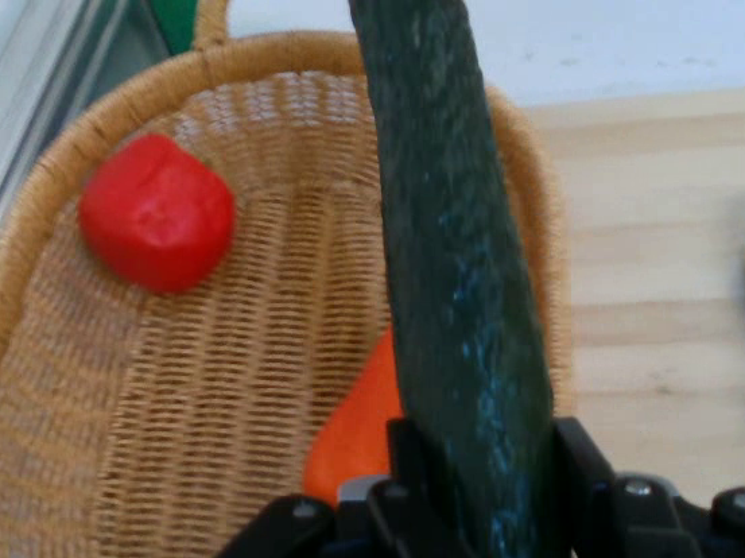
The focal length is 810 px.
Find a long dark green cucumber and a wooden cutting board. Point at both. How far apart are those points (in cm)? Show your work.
Long dark green cucumber: pixel (473, 378), depth ≈ 15.8 cm
Wooden cutting board: pixel (662, 174), depth ≈ 44.6 cm
Difference across the image ≈ 17.6 cm
Depth difference = 44.6 - 15.8 = 28.8 cm
Distance = √(difference across the image² + depth difference²) = √(17.6² + 28.8²) = 33.8 cm
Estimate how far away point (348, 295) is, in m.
0.44
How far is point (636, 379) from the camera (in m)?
0.39
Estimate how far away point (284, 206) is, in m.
0.48
